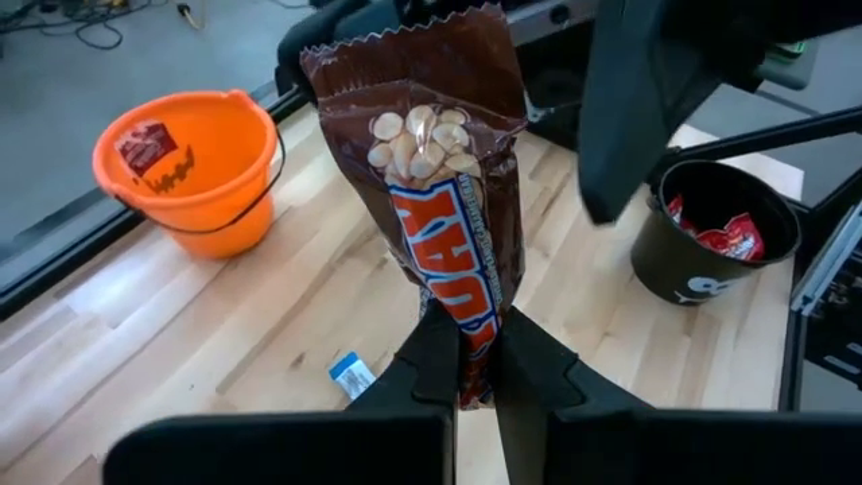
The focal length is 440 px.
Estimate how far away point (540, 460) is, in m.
0.063
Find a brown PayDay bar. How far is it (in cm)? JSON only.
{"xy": [418, 86], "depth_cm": 7.3}
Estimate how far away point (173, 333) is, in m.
0.451
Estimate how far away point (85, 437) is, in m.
0.387
